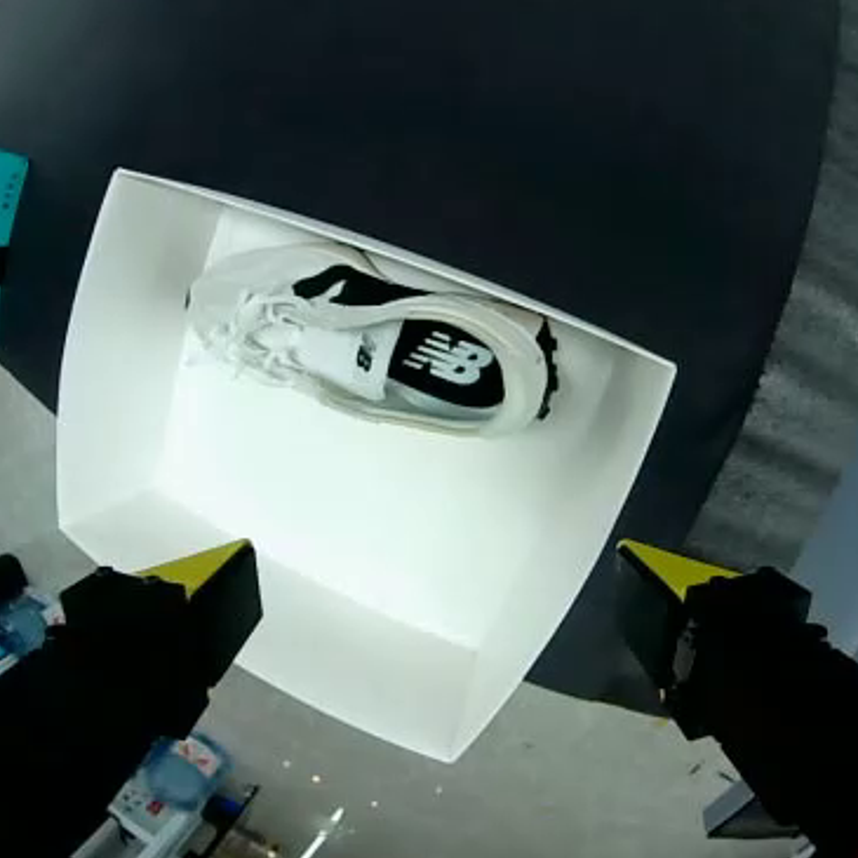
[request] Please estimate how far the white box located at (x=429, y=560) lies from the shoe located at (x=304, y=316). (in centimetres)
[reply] Roughly 23.0 cm in a straight line.
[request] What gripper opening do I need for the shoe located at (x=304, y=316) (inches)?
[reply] It measures about 3.4 in.
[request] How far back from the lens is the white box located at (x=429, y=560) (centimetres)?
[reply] About 40.0 cm.
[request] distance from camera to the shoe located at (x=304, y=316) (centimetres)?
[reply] Looks like 31.6 cm.
